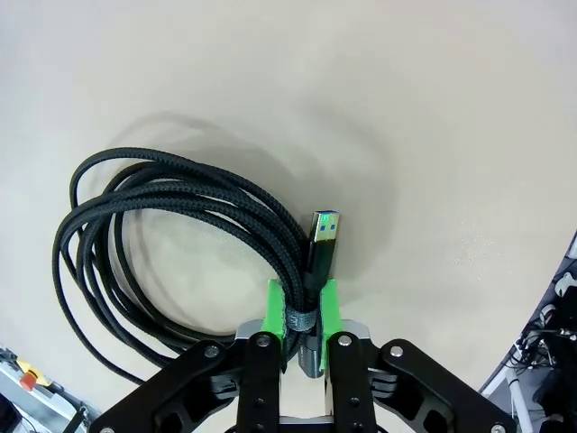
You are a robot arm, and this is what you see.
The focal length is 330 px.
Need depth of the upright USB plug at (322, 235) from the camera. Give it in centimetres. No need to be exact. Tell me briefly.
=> Its depth is about 13 cm.
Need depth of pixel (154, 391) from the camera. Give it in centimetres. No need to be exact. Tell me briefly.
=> Its depth is about 8 cm.
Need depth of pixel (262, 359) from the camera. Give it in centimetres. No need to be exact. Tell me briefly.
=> Its depth is about 9 cm.
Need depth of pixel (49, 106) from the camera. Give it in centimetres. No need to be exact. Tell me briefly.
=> Its depth is about 14 cm.
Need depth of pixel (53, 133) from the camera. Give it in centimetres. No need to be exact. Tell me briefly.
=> Its depth is about 15 cm.
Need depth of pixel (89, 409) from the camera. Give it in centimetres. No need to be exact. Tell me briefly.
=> Its depth is about 65 cm.
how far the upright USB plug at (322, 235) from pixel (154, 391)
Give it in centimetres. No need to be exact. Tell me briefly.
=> roughly 9 cm
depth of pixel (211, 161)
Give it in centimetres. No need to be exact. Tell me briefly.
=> The camera is 14 cm from pixel (211, 161).
